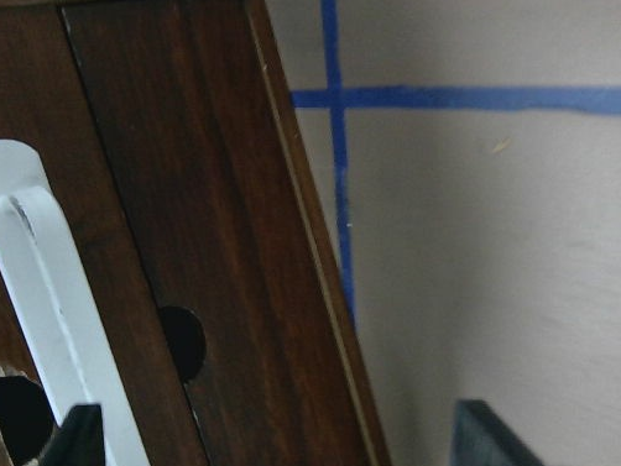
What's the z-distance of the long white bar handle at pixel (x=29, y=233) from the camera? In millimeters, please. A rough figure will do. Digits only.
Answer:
224
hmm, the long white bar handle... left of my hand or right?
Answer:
left
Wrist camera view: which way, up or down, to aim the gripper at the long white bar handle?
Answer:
up
